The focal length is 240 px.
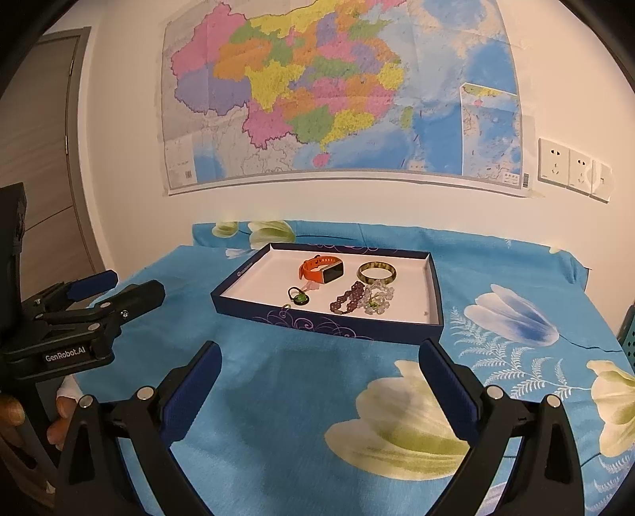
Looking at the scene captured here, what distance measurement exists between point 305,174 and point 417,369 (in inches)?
16.52

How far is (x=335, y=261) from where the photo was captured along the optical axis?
0.405 metres

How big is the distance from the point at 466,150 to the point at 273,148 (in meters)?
0.393

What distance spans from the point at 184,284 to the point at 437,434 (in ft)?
1.449

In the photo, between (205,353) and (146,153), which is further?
(146,153)

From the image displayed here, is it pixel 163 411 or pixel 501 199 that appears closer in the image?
pixel 163 411

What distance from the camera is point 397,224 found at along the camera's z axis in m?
0.465

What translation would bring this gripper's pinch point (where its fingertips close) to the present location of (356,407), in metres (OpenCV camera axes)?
(0.033, 0.081, 0.061)

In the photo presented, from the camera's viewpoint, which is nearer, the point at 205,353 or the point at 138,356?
the point at 205,353

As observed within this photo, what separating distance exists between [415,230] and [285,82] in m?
0.407

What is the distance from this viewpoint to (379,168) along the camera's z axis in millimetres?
424

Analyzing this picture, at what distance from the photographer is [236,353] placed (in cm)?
25.6

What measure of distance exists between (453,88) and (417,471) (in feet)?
1.787

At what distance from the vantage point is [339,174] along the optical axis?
0.455 meters

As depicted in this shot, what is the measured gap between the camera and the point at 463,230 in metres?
0.419

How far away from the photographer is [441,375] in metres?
0.079

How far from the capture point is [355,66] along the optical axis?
0.330 m

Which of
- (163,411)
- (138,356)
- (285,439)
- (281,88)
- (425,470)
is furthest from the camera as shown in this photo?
(281,88)

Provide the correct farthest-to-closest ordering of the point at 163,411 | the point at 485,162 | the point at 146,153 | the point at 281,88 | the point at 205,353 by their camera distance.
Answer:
the point at 146,153 > the point at 281,88 > the point at 485,162 > the point at 205,353 > the point at 163,411

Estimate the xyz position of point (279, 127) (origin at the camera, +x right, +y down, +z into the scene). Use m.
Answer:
(-0.083, -0.311, 0.441)

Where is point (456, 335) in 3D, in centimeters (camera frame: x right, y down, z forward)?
(16.3, 7.2, 24.9)

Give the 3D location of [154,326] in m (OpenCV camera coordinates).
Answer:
(-0.245, 0.077, 0.297)

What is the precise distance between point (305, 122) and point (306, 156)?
7.3cm

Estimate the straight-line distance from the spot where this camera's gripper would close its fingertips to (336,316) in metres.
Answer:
0.132

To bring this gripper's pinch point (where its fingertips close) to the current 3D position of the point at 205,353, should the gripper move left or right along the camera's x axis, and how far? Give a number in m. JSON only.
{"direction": "left", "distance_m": 0.048}

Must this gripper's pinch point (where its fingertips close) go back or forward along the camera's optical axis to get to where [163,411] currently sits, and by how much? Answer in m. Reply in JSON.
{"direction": "back", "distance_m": 0.074}

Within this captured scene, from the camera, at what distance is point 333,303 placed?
0.325m
